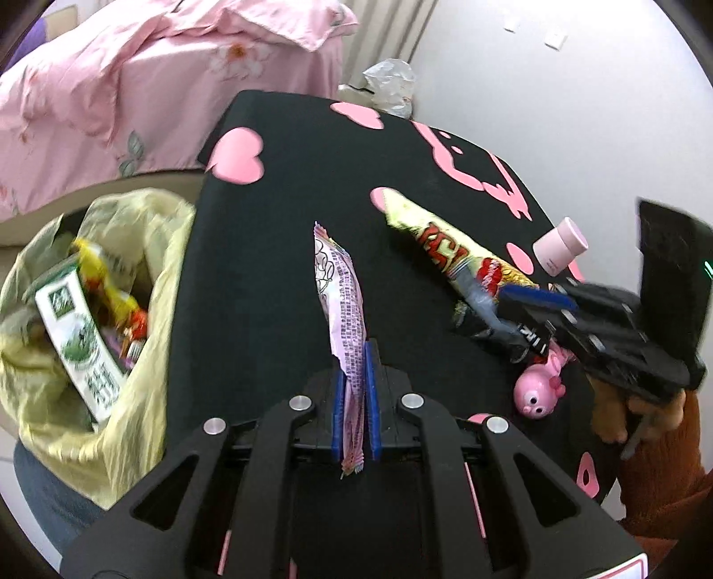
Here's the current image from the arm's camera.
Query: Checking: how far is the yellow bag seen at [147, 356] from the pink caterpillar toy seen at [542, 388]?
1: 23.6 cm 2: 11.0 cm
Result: 1
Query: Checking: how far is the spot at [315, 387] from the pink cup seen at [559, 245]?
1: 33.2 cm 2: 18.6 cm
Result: 1
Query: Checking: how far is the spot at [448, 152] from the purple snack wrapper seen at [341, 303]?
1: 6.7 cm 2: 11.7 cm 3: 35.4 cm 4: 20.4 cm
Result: 3
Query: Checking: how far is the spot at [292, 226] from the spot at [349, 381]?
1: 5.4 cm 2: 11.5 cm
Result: 2
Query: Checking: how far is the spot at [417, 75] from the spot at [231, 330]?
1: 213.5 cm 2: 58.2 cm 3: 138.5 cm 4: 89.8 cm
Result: 1
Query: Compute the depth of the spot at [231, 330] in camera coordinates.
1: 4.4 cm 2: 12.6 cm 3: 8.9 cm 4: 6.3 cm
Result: 2
